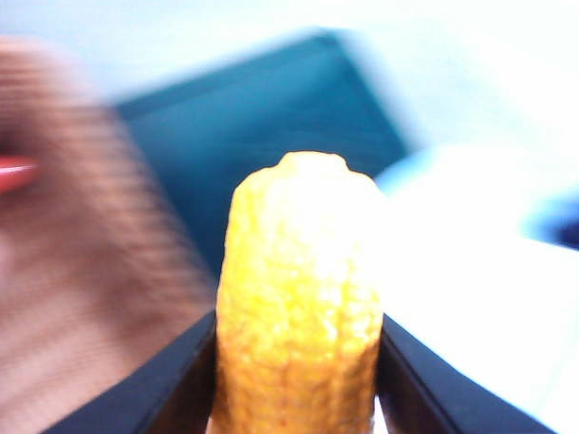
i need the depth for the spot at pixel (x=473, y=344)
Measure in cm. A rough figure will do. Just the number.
37
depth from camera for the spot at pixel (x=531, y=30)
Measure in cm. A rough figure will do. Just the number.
55
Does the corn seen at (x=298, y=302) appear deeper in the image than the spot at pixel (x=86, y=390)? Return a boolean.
false
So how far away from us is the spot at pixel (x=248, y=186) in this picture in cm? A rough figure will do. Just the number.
10
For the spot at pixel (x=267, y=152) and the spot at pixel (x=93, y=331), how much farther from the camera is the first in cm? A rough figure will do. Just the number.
9
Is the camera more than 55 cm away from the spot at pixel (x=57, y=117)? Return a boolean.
false
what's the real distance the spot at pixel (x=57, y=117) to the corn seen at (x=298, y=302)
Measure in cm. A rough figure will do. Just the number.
21
